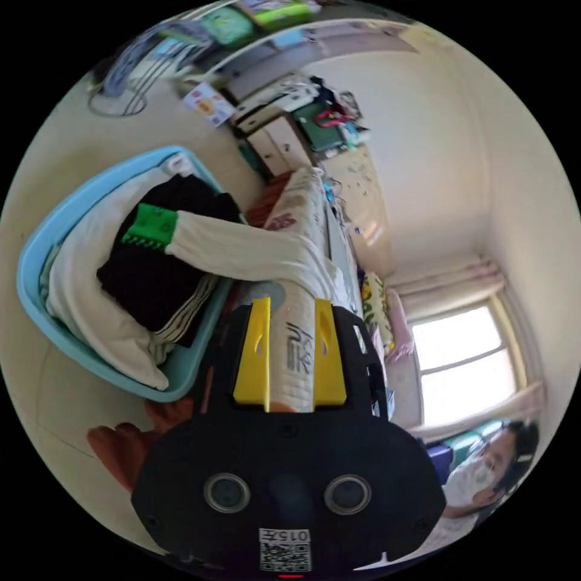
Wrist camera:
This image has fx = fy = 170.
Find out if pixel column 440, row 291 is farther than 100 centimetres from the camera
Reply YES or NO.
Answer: YES.
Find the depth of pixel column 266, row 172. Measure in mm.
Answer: ~1362 millimetres.
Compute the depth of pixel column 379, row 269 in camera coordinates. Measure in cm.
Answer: ~282.3 centimetres.
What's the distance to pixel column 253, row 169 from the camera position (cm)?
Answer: ~133.1 centimetres.
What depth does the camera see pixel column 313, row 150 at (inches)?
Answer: ~53.4 inches.
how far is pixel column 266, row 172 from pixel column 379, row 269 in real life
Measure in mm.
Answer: ~2427 millimetres.
